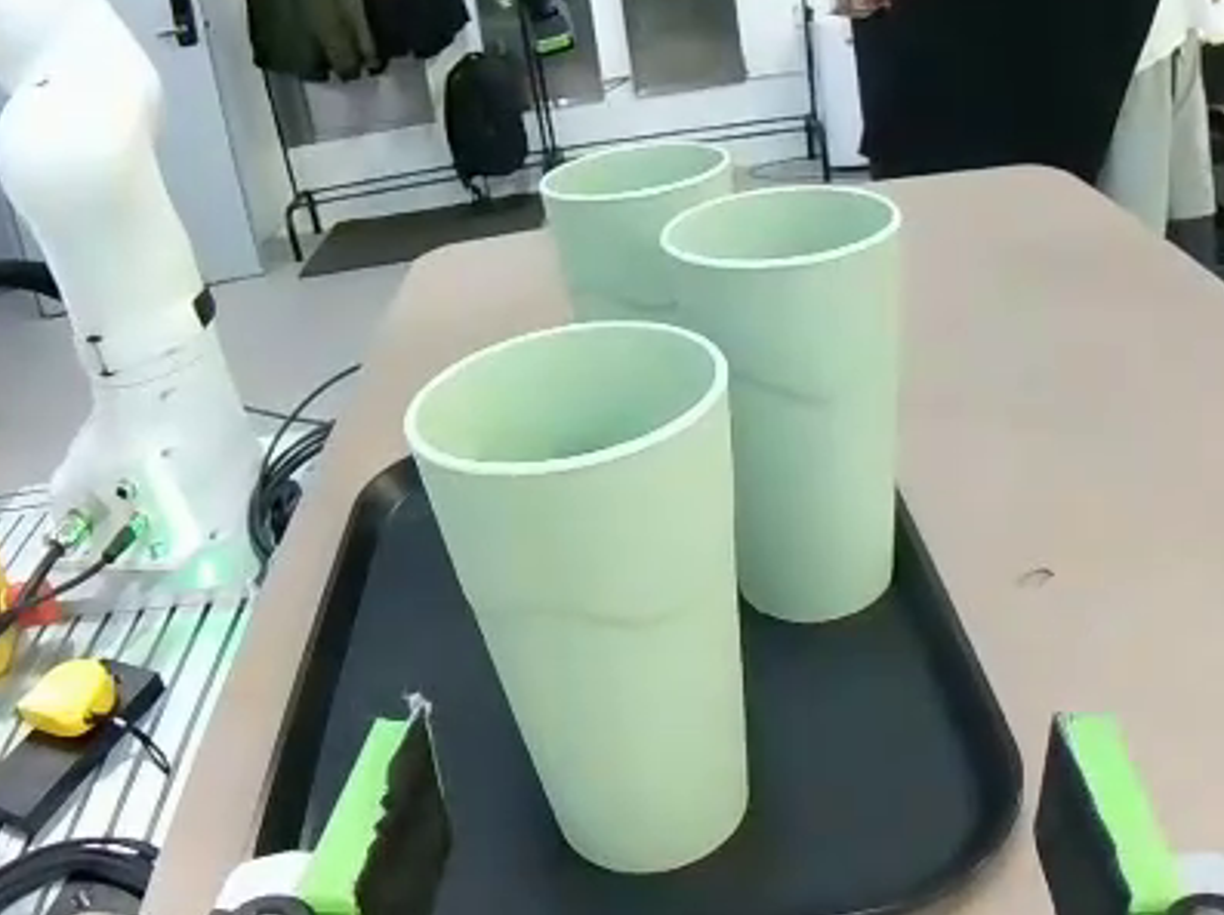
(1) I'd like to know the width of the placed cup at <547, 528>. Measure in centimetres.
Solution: Best guess: 7.1 cm.
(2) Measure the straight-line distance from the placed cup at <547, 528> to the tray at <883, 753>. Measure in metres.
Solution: Around 0.171 m, point to point.
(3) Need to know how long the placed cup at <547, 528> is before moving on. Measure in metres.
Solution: Estimated 0.167 m.
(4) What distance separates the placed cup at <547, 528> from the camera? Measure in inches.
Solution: It's roughly 10.4 in from the lens.
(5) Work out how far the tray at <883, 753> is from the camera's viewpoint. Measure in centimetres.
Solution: It's about 37.3 cm away.
